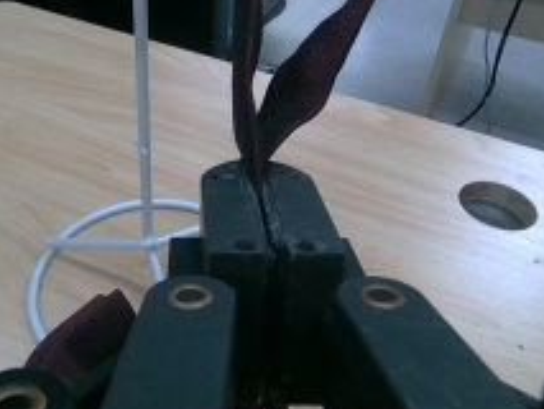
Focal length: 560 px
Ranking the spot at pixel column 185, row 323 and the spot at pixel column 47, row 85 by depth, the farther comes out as the spot at pixel column 47, row 85.
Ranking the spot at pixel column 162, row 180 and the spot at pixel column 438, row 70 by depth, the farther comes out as the spot at pixel column 438, row 70.
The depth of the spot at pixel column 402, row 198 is 38.6 cm.
